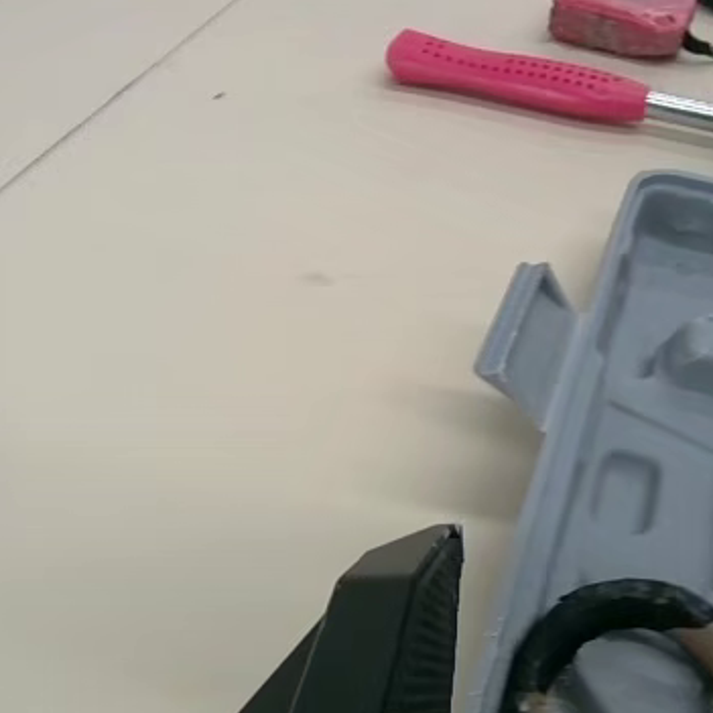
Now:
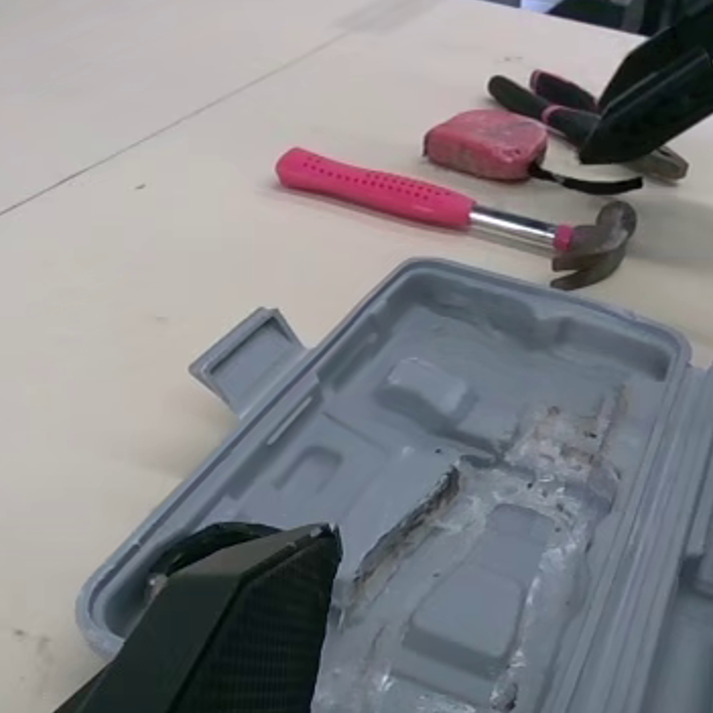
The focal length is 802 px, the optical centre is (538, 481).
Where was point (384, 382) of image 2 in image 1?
[680, 352]
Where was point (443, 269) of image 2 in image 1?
[682, 184]
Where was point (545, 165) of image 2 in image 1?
[697, 35]
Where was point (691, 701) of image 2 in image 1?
out of view
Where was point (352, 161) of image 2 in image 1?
[464, 45]
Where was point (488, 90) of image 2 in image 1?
out of view
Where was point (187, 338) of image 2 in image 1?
[369, 303]
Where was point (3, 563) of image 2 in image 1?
hidden
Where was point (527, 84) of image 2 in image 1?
out of view
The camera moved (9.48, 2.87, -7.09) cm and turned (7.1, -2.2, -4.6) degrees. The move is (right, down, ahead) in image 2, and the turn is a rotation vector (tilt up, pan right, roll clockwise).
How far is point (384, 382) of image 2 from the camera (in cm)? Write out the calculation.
Match in image 1: (680, 352)
Lens distortion: small
Without the rotation = (680, 352) rotated by (-7.1, 2.2, 4.6) degrees = (716, 465)
Disparity in x = 716 - 384 = 332 px
Pixels from centre = 716 - 538 = 178 px
Depth = (focal length · move right - pixels from centre · move ahead) / disparity = (802 · 9.48 - 178 · (-7.09)) / 332 = (7602.96 - (-1262.02)) / 332 = 8864.98 / 332 = 26.7 cm
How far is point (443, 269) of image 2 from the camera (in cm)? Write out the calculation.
Match in image 1: (682, 184)
Lens distortion: small
Without the rotation = (682, 184) rotated by (-7.1, 2.2, 4.6) degrees = (727, 304)
Disparity in x = 727 - 443 = 284 px
Pixels from centre = 727 - 538 = 189 px
Depth = (focal length · move right - pixels from centre · move ahead) / disparity = (802 · 9.48 - 189 · (-7.09)) / 284 = (7602.96 - (-1340.01)) / 284 = 8942.97 / 284 = 31.5 cm
